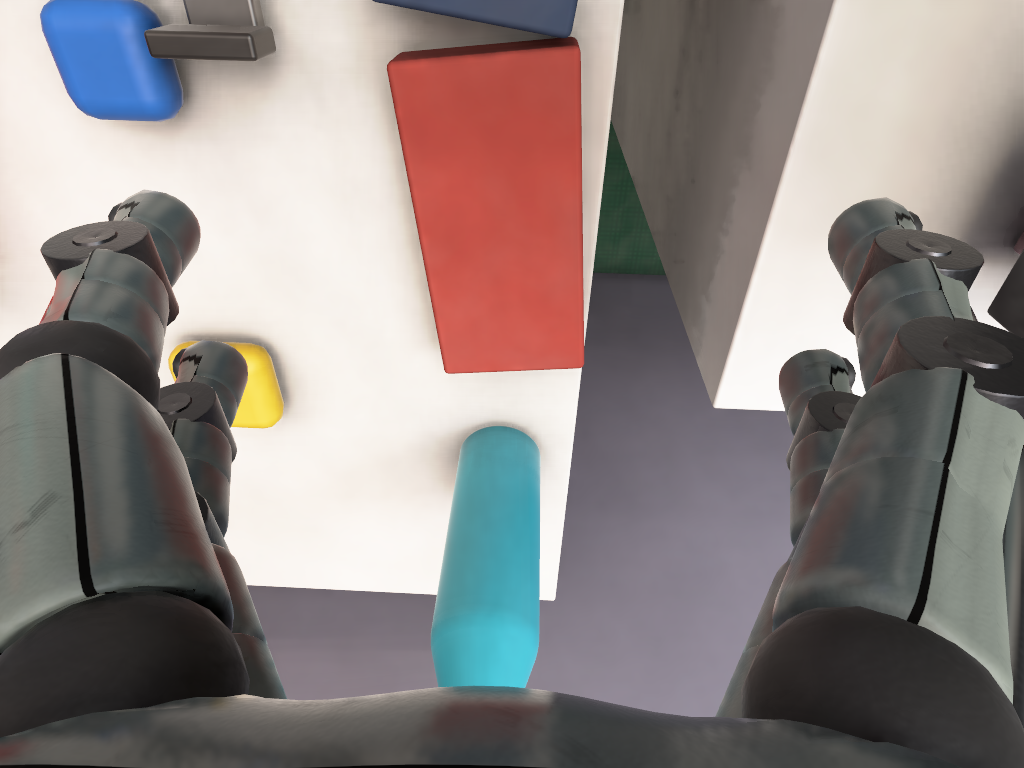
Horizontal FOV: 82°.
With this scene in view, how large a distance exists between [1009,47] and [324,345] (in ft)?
1.138

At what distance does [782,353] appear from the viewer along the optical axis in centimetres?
30.3

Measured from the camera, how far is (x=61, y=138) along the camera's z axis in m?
0.291

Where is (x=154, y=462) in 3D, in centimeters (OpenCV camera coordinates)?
(-3.7, 0.8, 6.1)

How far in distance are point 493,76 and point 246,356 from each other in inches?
8.35

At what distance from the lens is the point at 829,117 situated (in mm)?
234

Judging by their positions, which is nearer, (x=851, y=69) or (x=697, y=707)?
(x=851, y=69)

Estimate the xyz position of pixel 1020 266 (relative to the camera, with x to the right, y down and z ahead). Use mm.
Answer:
(192, -44, 222)

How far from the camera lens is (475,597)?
0.291 metres

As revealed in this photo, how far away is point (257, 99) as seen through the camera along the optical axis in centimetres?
27.6

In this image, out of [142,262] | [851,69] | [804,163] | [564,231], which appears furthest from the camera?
[564,231]

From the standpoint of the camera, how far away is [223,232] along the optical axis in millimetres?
318

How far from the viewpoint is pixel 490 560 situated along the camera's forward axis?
1.008 ft

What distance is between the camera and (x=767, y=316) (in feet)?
0.951

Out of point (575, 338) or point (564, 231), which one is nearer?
point (564, 231)

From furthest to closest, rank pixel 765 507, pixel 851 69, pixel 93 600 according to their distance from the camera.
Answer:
pixel 765 507, pixel 851 69, pixel 93 600

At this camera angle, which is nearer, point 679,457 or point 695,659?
point 695,659

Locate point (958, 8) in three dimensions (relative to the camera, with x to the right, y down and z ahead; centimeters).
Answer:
(16.0, -13.4, 21.0)

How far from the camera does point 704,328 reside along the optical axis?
0.348 metres

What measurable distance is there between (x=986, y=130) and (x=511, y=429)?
0.278m

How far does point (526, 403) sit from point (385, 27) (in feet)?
0.722

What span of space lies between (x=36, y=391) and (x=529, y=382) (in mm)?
314

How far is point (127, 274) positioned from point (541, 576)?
0.451 metres
